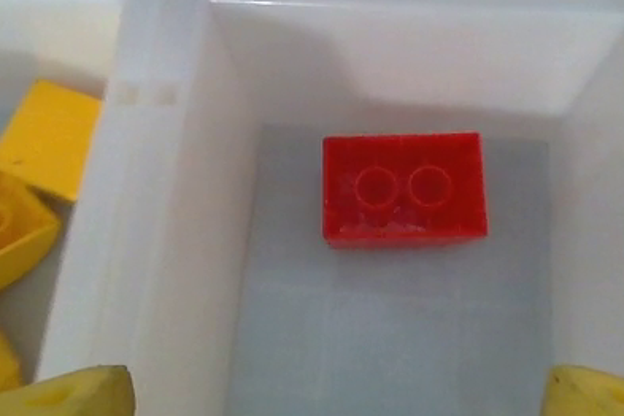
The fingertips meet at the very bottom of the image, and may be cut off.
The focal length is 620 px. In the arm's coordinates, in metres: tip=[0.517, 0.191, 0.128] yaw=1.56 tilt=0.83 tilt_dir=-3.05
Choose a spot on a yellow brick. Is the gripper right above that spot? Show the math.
Yellow brick: pixel (42, 148)
Going straight down, the gripper lands at: (375, 398)
Gap right in the picture ~ -0.099 m
Gap up in the picture ~ 0.072 m
Picture right, in the arm's axes = (cos(yaw), sin(yaw)) = (cos(1.56), sin(1.56)) = (0.011, 1.000)
Picture up, in the arm's axes = (-sin(yaw), cos(yaw)) = (-1.000, 0.011)
Move = gap right * picture right + gap up * picture up = -0.099 * (0.011, 1.000) + 0.072 * (-1.000, 0.011) = (-0.073, -0.098) m
New position = tip + move = (0.517, 0.191) + (-0.073, -0.098) = (0.444, 0.093) m
Length of the move = sqrt((-0.073)**2 + (-0.098)**2) = 0.122 m
Lined up (within 0.02 m)? 0.122 >= 0.02, so no
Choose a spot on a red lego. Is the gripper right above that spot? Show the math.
Red lego: pixel (399, 191)
Going straight down, the gripper lands at: (375, 398)
Gap right in the picture ~ 0.010 m
Gap up in the picture ~ 0.058 m
Picture right, in the arm's axes = (cos(yaw), sin(yaw)) = (cos(1.56), sin(1.56)) = (0.011, 1.000)
Picture up, in the arm's axes = (-sin(yaw), cos(yaw)) = (-1.000, 0.011)
Move = gap right * picture right + gap up * picture up = 0.010 * (0.011, 1.000) + 0.058 * (-1.000, 0.011) = (-0.058, 0.011) m
New position = tip + move = (0.517, 0.191) + (-0.058, 0.011) = (0.459, 0.202) m
Length of the move = sqrt((-0.058)**2 + 0.011**2) = 0.059 m
Lined up (within 0.02 m)? 0.059 >= 0.02, so no
